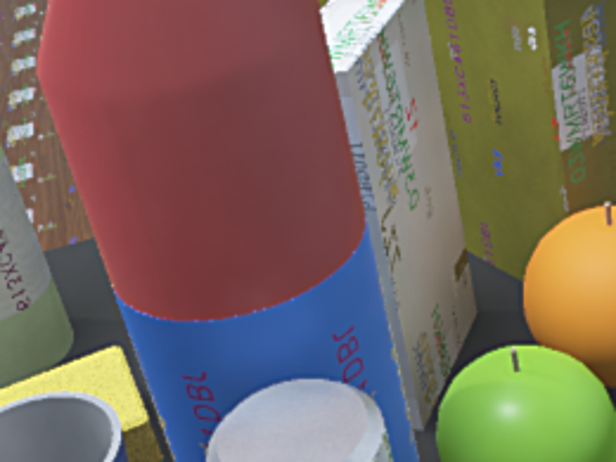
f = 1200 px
Looking at this photo, what's the depth of point (214, 368)? Answer: Its depth is about 380 mm.
Say the depth of point (463, 427). Answer: About 454 mm.
How much is the distance from point (463, 427) to point (610, 176)? Answer: It's about 169 mm.
What depth would a depth sensor at the camera report for point (610, 176)? Answer: Its depth is about 561 mm.
Tell me how far into the scene point (453, 10) sits, measured from the camera. Answer: 558 mm or so.
Let me know the depth of point (543, 122). Answer: I'd say 538 mm.
In this picture, how far from the camera is point (342, 366)? Answer: Depth: 392 mm.
Report the depth value at point (373, 285). Answer: Around 401 mm.
